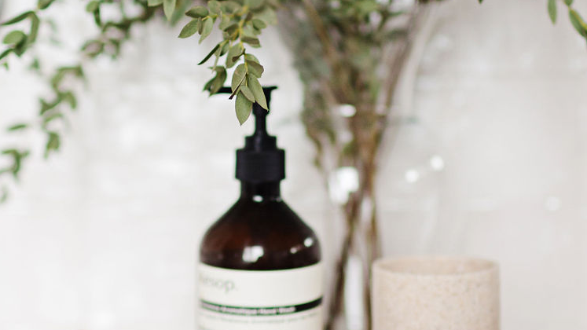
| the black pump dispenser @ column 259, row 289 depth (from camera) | 0.680 metres. |
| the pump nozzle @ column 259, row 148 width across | 0.028 metres. |
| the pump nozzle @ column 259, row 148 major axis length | 0.057 metres. |
